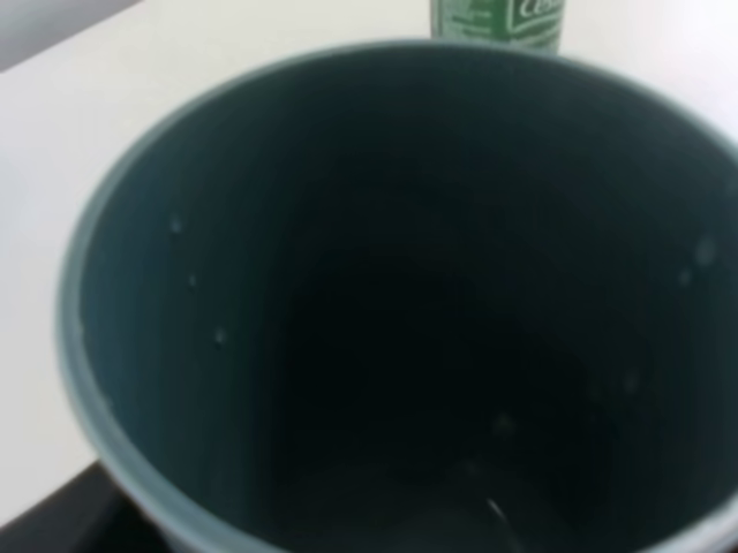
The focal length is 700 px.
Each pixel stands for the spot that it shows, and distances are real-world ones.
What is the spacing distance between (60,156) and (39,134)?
2.9 centimetres

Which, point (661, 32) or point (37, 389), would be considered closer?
point (37, 389)

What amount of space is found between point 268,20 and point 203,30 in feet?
0.135

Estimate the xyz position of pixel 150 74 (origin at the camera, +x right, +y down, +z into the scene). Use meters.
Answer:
(-0.123, -0.112, 0.400)

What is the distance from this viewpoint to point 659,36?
39.6cm

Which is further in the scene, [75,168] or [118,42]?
[118,42]

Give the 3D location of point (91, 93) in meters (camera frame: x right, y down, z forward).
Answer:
(-0.151, -0.098, 0.386)

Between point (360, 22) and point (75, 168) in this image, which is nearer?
point (75, 168)

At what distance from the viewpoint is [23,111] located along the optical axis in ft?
1.232

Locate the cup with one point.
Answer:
(381, 312)

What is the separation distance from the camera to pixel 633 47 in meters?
0.388

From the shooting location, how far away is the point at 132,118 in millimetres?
362

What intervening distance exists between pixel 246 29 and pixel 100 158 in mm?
156

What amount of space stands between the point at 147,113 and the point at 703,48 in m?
0.297

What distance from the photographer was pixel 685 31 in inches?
15.65

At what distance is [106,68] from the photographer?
1.344ft

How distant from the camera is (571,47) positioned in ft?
1.289

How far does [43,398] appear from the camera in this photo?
0.222m
